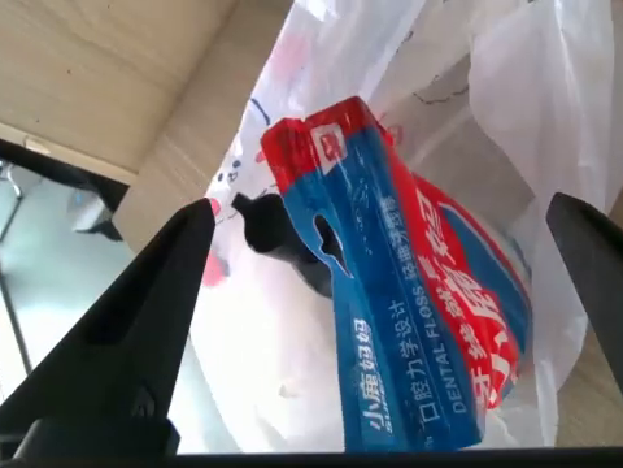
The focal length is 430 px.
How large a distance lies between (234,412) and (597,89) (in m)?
0.262

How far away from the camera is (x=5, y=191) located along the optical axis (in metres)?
2.674

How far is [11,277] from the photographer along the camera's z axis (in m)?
2.327

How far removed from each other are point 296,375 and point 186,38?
16.05 inches

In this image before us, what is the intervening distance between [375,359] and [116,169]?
50.6 cm

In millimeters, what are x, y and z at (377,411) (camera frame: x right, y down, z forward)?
(22, 58, 136)

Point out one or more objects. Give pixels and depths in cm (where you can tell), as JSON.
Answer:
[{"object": "dental floss packet", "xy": [412, 299], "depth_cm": 14.1}, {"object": "pump bottle", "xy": [277, 234], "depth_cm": 21.2}, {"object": "shopping bag", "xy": [554, 78]}]

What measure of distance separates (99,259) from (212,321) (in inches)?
72.35

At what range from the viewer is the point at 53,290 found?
2.040 metres

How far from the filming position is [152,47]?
48.2cm

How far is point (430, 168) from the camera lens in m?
0.295

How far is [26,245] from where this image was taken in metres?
2.337

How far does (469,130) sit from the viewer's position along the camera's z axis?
279 mm

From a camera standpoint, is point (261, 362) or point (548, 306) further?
point (261, 362)

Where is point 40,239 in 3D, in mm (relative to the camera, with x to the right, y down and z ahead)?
(-1371, 30, 2255)

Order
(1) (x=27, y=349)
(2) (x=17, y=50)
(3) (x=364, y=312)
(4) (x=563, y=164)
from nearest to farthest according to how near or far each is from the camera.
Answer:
1. (3) (x=364, y=312)
2. (4) (x=563, y=164)
3. (2) (x=17, y=50)
4. (1) (x=27, y=349)

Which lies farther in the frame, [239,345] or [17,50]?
[17,50]

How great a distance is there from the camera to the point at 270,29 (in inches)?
17.85
